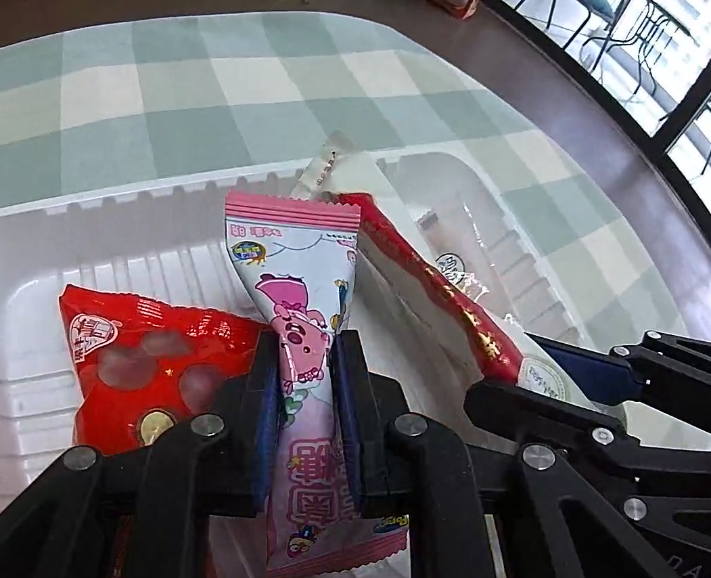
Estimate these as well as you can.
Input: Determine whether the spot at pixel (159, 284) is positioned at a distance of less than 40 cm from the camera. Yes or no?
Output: yes
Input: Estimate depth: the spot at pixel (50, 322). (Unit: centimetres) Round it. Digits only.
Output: 14
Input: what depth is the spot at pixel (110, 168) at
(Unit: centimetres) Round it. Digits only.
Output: 19
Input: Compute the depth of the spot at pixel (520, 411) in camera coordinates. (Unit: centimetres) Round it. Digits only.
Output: 12
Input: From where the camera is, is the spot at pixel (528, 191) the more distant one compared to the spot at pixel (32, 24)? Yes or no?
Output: no
